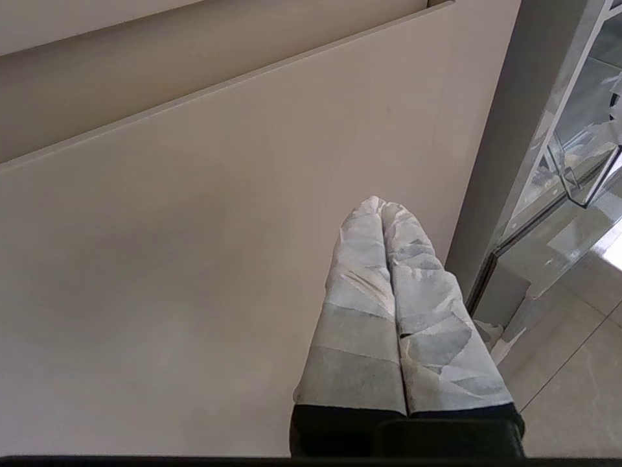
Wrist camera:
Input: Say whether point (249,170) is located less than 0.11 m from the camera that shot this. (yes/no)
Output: no
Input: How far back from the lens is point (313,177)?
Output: 0.208 m
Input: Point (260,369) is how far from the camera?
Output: 0.289 m
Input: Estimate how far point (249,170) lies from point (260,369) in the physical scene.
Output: 0.161 m
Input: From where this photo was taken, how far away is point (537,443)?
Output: 0.977 m
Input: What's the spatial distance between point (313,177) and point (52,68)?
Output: 0.112 m
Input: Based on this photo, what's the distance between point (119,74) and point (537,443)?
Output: 1.174 m
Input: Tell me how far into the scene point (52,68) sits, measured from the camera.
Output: 0.125 m
